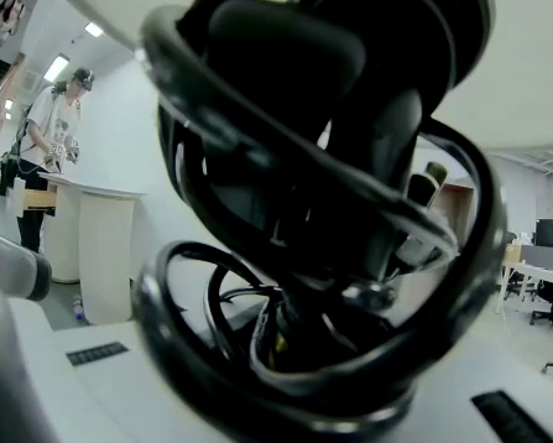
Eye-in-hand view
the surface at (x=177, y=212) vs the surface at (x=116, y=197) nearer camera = the surface at (x=116, y=197)
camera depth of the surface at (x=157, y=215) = 109.1 cm
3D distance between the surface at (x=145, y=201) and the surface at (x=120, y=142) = 56.6 cm
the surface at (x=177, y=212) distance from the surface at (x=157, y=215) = 17.8 cm
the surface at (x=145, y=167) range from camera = 112.0 cm
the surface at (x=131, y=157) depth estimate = 115.9 cm
